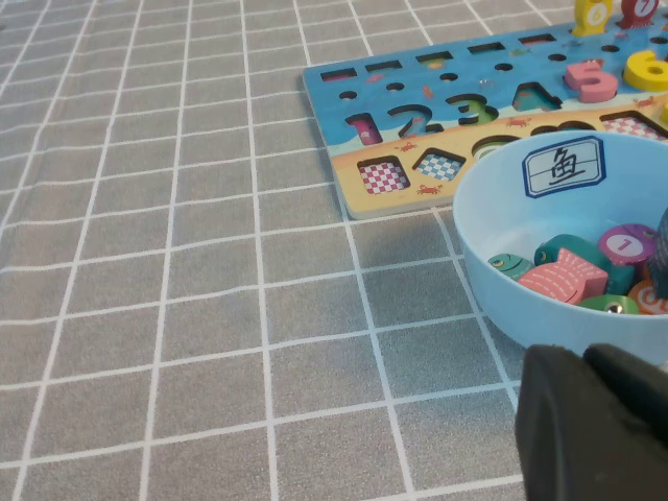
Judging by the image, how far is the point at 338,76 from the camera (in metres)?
0.47

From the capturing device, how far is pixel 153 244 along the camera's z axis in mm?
341

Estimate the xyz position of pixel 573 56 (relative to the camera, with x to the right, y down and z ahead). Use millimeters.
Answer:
(166, -140, 446)

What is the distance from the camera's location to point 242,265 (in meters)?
0.32

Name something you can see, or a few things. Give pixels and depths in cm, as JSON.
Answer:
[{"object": "light blue bowl", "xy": [491, 223], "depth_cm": 30.3}]

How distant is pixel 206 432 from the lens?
0.25 m

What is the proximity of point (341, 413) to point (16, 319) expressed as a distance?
0.17 m

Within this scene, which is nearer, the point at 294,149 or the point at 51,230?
the point at 51,230

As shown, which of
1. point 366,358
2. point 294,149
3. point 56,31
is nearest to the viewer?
point 366,358

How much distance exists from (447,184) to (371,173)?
0.146 ft

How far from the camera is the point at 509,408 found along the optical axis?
24.4 centimetres

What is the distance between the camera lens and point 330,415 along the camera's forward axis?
0.817 ft

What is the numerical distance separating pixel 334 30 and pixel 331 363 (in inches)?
13.99

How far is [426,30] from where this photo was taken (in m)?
0.52

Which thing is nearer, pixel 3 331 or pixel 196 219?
pixel 3 331

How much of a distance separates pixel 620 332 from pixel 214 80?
0.37 m

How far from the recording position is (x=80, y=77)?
51.0cm

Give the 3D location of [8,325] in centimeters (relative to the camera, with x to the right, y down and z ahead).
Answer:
(-15.6, 3.2, 30.5)
